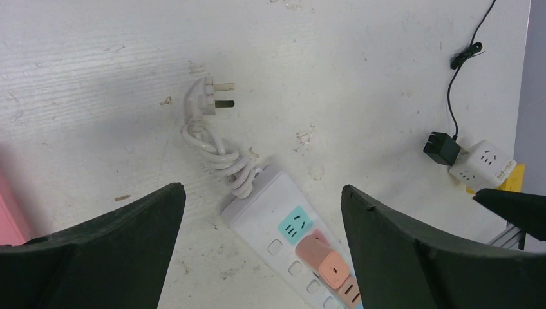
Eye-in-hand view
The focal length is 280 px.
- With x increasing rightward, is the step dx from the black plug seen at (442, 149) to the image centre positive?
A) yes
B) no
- B) no
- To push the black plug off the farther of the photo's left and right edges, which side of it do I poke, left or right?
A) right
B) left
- A) right
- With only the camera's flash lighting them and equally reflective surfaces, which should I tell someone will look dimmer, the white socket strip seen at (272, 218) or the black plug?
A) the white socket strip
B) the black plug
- B) the black plug
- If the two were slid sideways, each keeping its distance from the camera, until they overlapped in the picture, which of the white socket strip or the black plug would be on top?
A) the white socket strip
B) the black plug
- A) the white socket strip
